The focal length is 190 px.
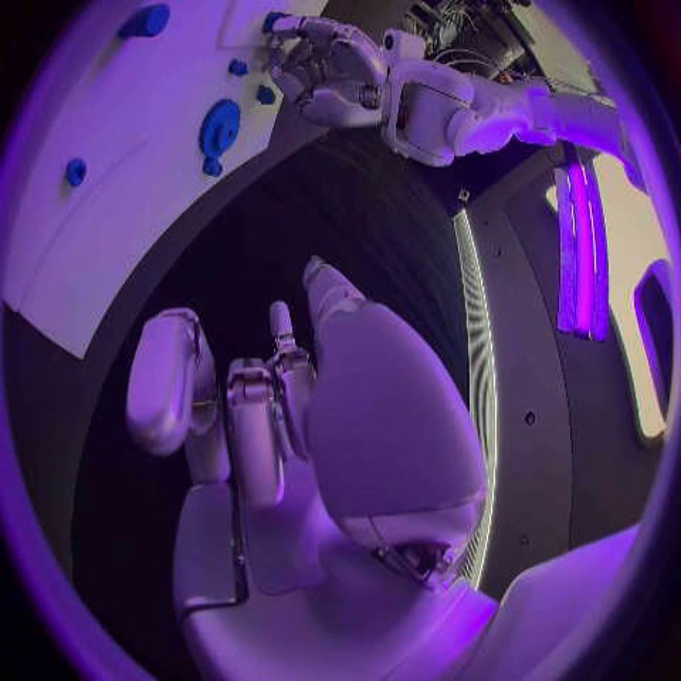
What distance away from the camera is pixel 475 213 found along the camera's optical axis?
6.378 ft

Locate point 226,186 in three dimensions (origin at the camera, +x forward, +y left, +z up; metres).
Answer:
(0.263, 0.188, 0.215)

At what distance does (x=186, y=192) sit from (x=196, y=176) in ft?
0.07

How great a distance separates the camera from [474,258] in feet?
5.89

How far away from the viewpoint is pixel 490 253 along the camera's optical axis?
5.300 ft

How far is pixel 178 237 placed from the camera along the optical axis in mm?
212

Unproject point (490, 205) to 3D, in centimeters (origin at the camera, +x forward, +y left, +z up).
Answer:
(174.0, -198.7, 138.9)

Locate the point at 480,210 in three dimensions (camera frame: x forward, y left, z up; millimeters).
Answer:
(1886, -1924, 1377)

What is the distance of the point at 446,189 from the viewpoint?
7.103 feet

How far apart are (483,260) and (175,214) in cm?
244.7

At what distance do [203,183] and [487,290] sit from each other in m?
2.19

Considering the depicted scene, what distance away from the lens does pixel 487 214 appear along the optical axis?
5.770ft

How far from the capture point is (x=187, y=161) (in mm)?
140

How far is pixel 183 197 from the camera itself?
169 millimetres

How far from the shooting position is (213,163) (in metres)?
0.17
